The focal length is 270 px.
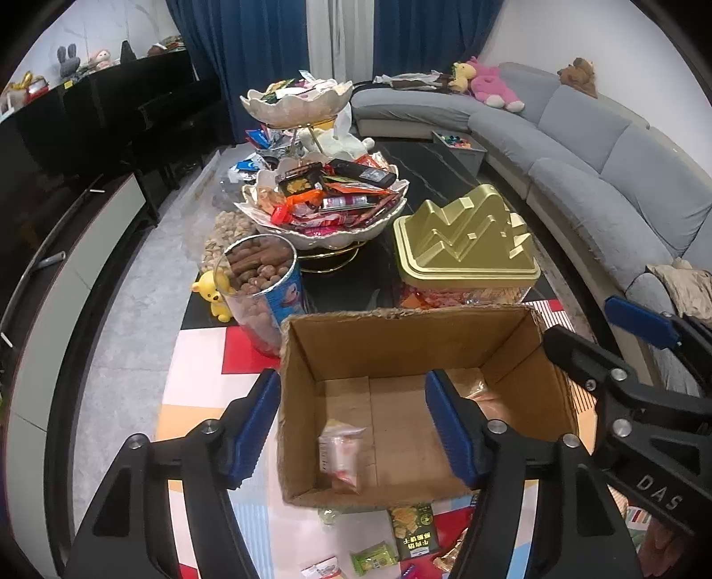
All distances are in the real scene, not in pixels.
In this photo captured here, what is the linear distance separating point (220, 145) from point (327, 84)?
2249mm

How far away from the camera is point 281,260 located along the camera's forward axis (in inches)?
12.31

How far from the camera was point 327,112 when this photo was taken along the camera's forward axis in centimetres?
36.1

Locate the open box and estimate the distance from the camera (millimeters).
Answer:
(414, 401), 316 millimeters

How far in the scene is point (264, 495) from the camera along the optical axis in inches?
9.96

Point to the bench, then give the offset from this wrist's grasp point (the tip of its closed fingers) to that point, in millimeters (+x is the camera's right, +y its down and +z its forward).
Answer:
(356,285), offset (6, -62, 315)

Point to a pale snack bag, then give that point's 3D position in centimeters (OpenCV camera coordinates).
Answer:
(340, 454), at (-1.4, 16.2, 25.9)

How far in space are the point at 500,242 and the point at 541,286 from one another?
23.5cm

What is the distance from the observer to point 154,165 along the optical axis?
1220 millimetres

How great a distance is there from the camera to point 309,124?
371mm

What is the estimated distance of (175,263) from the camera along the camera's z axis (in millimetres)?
1097

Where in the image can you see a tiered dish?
(324, 214)

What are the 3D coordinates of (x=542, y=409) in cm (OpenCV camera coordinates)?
(18.2, 10.3, 20.2)

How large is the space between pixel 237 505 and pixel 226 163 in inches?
86.19

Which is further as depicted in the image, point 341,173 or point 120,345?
point 120,345

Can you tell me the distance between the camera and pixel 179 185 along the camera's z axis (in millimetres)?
1608

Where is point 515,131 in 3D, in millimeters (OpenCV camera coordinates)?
(886, -932, 1074)

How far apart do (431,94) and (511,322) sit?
187.9cm

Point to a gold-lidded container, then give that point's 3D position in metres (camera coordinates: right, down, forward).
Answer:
[465,250], at (0.136, -0.063, 0.307)

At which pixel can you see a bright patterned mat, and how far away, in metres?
(200, 370), 0.352 metres

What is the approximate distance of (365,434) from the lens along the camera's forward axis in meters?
0.29

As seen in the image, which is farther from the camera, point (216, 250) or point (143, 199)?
point (143, 199)
